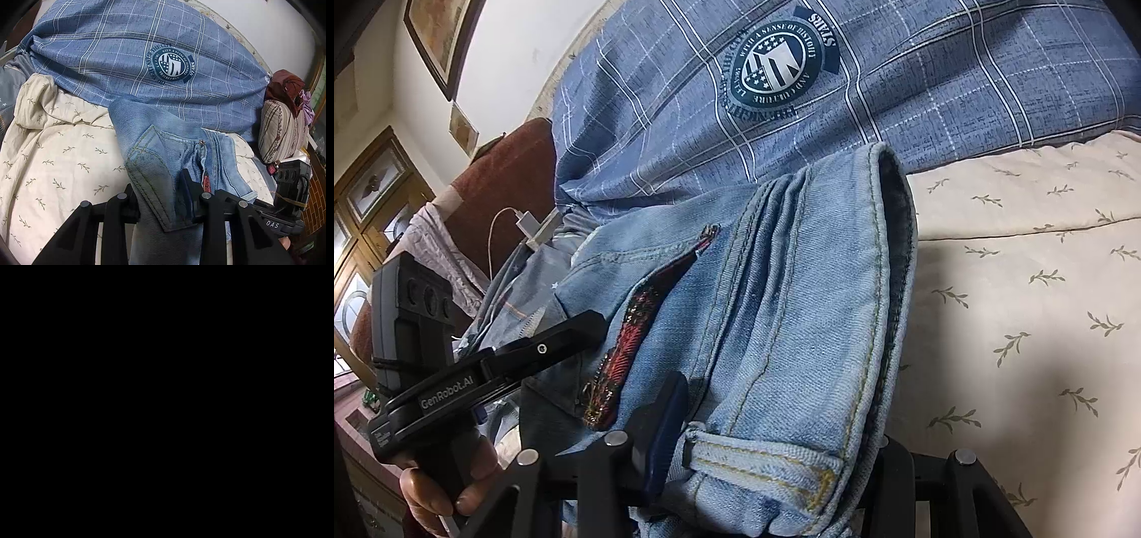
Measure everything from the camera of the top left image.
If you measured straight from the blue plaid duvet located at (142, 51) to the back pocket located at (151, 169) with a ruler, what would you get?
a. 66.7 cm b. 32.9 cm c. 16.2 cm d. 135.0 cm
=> b
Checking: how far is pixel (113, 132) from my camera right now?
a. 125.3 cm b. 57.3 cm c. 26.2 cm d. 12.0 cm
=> c
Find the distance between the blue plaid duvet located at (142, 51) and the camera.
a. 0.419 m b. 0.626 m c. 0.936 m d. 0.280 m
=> d
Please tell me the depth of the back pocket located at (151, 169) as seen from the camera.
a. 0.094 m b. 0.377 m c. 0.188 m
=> a
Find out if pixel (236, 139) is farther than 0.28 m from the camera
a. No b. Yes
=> b
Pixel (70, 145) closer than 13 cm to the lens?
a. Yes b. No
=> b
